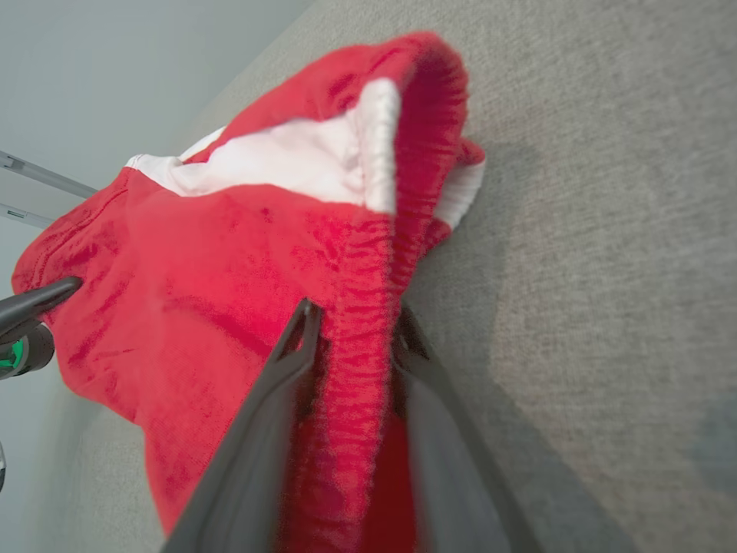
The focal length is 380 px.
Q: Would you say the surface at (x=475, y=214) or the surface at (x=655, y=486) is farther from the camera?
A: The surface at (x=475, y=214).
Q: How far does the camera sit from the surface at (x=605, y=328) (inches)?
A: 3.0 inches.
Q: The surface at (x=700, y=326) is it farther from camera than the surface at (x=149, y=29)?
A: No.
Q: How far away from the viewer does the surface at (x=629, y=531) sit (inches)?
A: 2.6 inches.
Q: What's the range from the camera to the surface at (x=656, y=495) (inches)?
A: 2.6 inches.
Q: Give the 3D distance separating the surface at (x=656, y=495) and the surface at (x=149, y=29). I need it in inches.
A: 27.3 inches.
